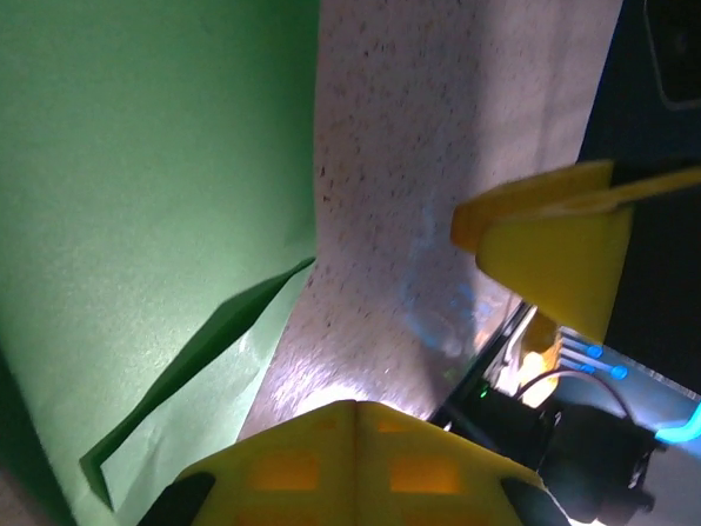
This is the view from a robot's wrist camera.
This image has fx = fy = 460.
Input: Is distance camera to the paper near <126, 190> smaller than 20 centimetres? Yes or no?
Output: yes
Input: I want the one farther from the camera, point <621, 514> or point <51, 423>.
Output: point <621, 514>
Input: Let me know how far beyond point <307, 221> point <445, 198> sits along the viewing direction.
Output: 9.1 centimetres
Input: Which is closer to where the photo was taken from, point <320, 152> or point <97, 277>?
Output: point <97, 277>
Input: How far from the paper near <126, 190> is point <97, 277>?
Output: 2.0 centimetres
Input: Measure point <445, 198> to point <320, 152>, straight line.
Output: 11.4 centimetres
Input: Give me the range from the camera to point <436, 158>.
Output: 21.7 centimetres
